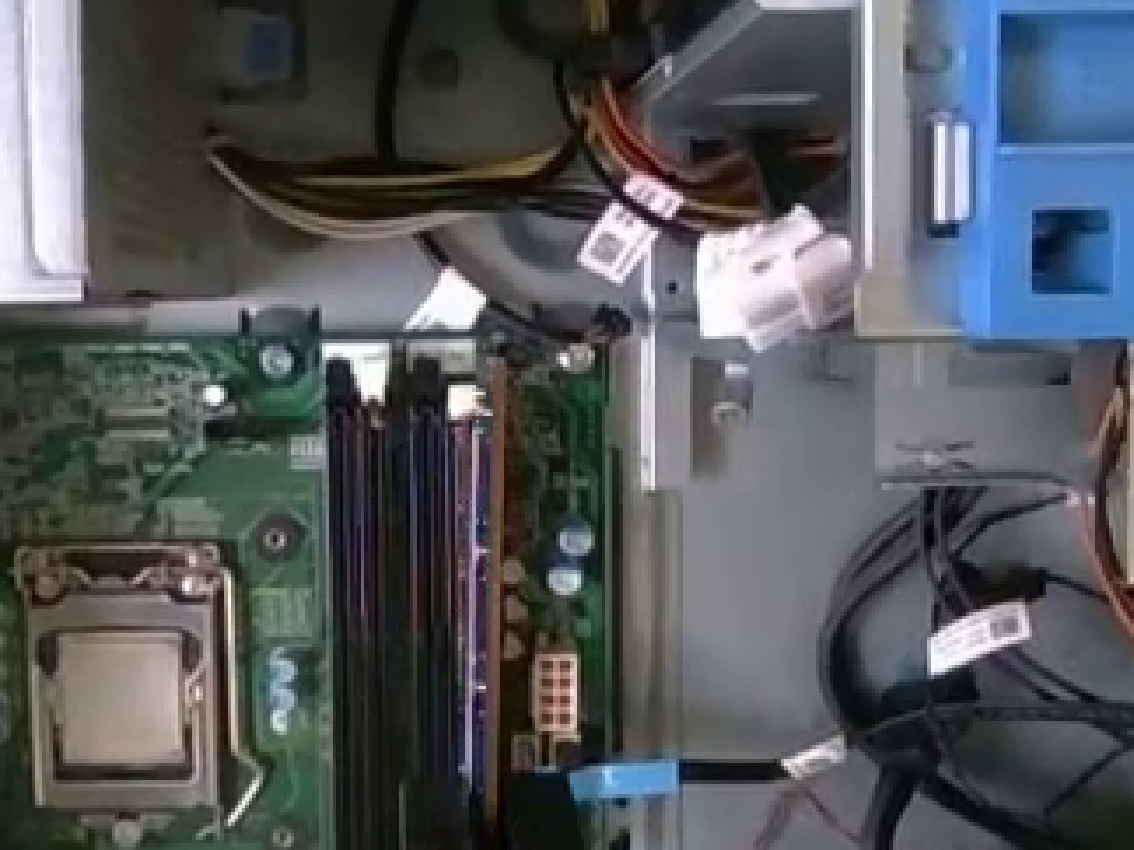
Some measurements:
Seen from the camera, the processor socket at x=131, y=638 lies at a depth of 34 centimetres.
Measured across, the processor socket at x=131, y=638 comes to 5 centimetres.
